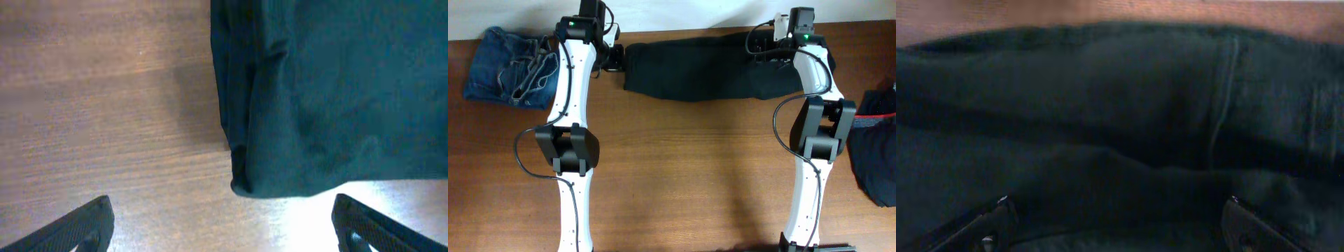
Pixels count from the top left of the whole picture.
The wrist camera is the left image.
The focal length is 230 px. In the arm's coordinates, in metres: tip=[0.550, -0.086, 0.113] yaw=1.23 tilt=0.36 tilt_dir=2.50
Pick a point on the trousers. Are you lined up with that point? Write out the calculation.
Trousers: at (329, 98)
Spot straight below the gripper: (210, 148)
Error right in the image ≈ 0.105 m
Error up in the image ≈ 0.048 m
Image right, in the arm's axes = (cos(yaw), sin(yaw)) = (cos(1.23), sin(1.23)) = (0.334, 0.942)
Image up, in the arm's axes = (-sin(yaw), cos(yaw)) = (-0.942, 0.334)
Move = error right · image right + error up · image up = 0.105 · (0.334, 0.942) + 0.048 · (-0.942, 0.334) = (-0.010, 0.115) m
New position = tip + move = (0.550, -0.086) + (-0.010, 0.115) = (0.540, 0.029) m
Length of the move = √((-0.010)² + 0.115²) = 0.115 m
Lined up (within 0.02 m)? 0.115 ≥ 0.02, so no
